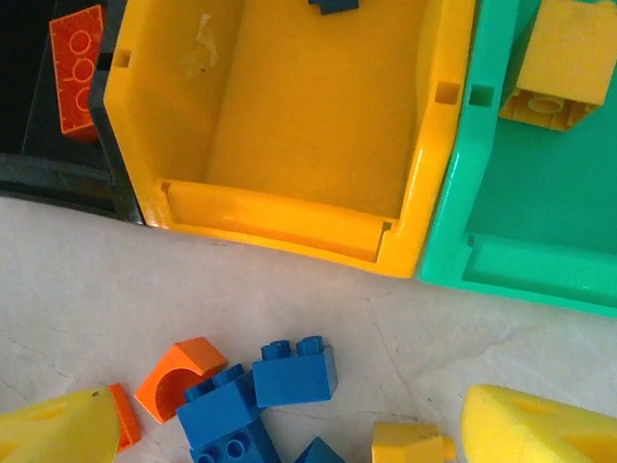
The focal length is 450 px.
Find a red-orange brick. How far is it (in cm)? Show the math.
Location: (77, 52)
Endpoints: (69, 136), (77, 12)
Size in the image = √((77 − 69)² + (136 − 12)²) = 124 px
Real size ≈ 6.7 cm
Depth = focal length × real size / size in the image = 450 × 6.7 / 124 = 24.3 cm
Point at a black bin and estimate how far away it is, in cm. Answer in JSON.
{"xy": [23, 172], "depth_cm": 21.6}
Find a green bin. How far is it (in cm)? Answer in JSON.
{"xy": [537, 274], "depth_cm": 16.2}
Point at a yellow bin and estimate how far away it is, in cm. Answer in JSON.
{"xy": [274, 223], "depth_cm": 18.5}
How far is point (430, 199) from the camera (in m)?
0.150
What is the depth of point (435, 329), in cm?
20.6
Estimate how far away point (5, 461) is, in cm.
6.3
